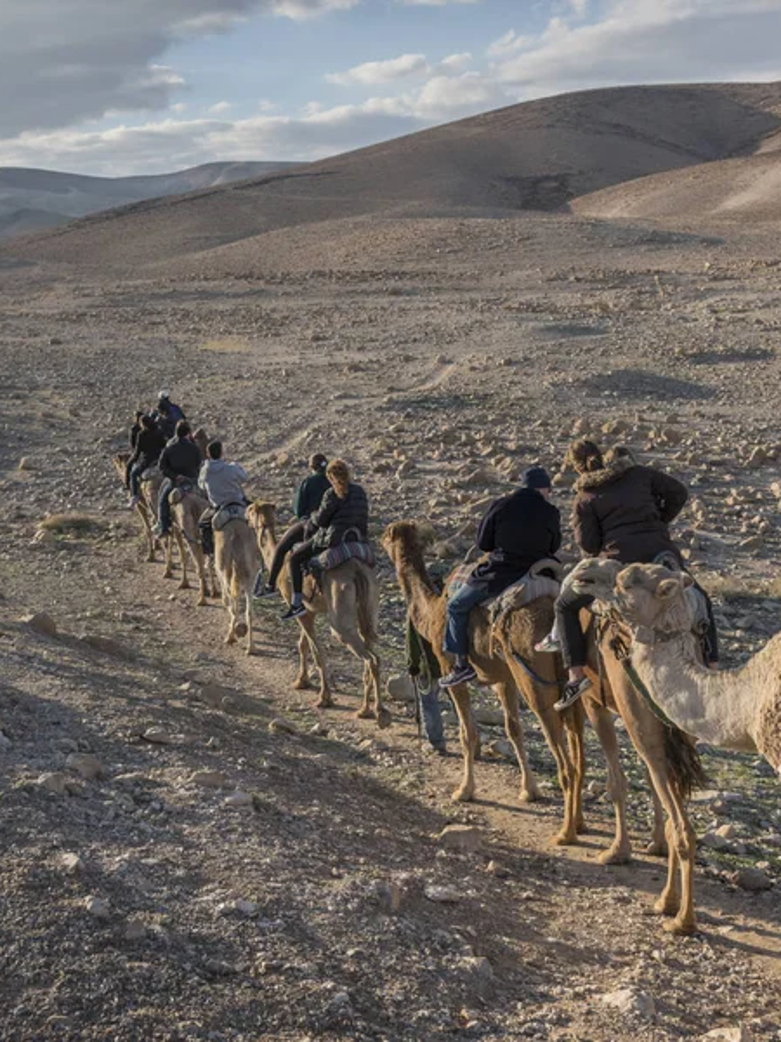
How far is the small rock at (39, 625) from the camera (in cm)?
1214.1
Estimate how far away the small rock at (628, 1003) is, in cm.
561.7
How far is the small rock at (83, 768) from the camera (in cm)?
768.4
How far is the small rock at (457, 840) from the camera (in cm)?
769.9
